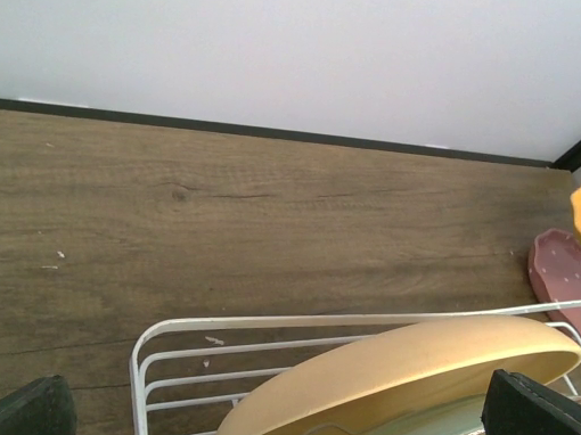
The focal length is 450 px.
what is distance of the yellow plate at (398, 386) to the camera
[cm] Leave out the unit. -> 16.2
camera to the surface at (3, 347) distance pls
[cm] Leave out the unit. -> 27.7
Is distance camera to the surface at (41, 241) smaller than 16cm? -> No
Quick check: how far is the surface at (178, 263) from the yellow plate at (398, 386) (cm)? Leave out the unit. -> 24.9
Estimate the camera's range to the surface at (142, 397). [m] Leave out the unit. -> 0.218
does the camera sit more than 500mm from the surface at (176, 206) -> No
